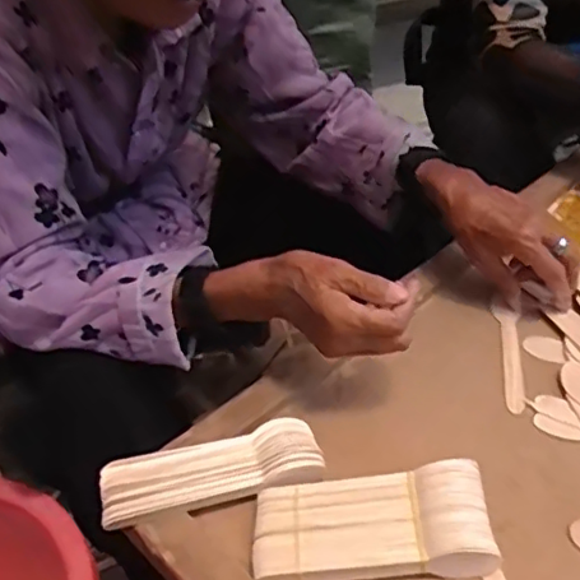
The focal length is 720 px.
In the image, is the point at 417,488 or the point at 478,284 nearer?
the point at 417,488

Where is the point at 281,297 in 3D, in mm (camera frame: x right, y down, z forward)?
(-7, 6, 555)

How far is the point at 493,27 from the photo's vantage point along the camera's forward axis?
84.0 centimetres

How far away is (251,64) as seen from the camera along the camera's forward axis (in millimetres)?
738

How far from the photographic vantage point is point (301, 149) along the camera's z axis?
2.686 ft

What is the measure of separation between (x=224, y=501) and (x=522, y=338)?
0.292 metres

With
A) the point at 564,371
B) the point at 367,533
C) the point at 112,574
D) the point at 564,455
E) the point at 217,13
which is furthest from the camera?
the point at 112,574

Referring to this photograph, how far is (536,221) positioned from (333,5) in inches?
36.82

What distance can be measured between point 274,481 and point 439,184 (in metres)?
0.314

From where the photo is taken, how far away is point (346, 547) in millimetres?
476

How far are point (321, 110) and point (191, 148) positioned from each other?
249 millimetres

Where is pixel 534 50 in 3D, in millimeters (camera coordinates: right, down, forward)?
(290, -284, 825)

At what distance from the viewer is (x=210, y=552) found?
0.492 metres

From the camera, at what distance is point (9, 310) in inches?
24.68

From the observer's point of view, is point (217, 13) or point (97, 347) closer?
point (97, 347)

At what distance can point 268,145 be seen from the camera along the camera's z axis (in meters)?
0.820

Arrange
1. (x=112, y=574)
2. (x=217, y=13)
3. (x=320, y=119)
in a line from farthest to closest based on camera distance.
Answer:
(x=112, y=574) → (x=320, y=119) → (x=217, y=13)

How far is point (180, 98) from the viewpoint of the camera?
0.756m

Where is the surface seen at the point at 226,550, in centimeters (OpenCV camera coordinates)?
(-4.2, 17.4, 49.2)

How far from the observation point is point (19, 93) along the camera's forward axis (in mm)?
600

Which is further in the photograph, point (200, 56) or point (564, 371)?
point (200, 56)

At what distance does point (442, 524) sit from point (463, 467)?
48 mm

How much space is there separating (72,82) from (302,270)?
0.266 metres
